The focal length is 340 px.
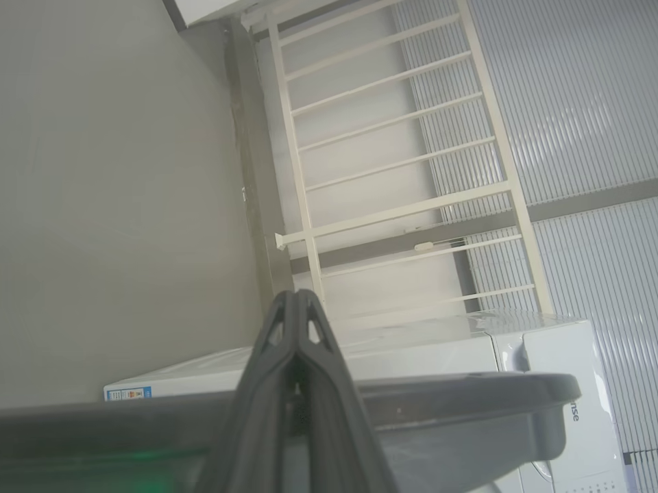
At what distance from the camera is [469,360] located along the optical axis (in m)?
0.46

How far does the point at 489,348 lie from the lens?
45.3cm

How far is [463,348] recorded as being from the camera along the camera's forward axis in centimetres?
46.1

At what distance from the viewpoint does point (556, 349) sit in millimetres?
440

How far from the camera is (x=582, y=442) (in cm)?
41.4

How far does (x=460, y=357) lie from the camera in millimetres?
460
